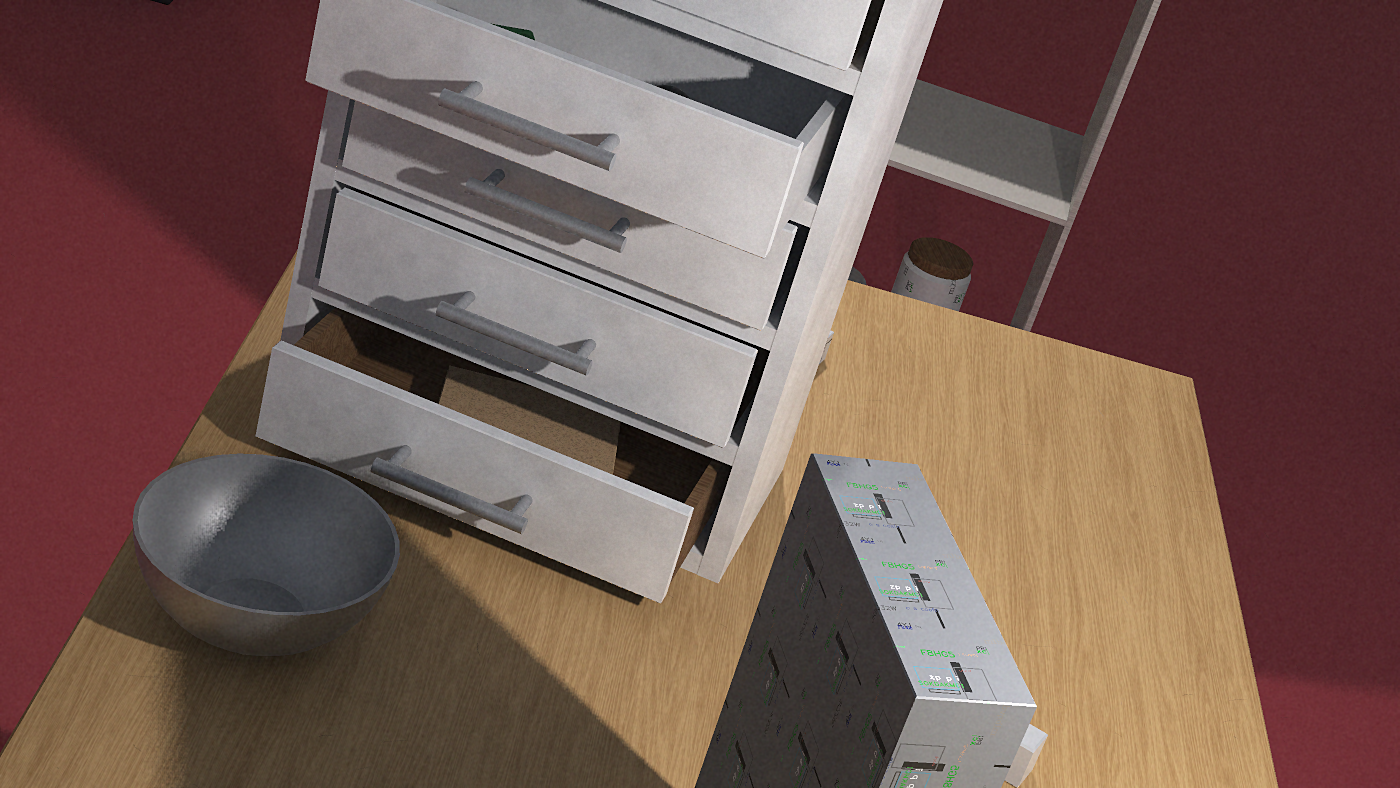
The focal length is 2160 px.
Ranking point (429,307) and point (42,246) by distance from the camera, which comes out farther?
Point (42,246).
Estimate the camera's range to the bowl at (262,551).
1.40 m.
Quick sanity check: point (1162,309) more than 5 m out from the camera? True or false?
False.
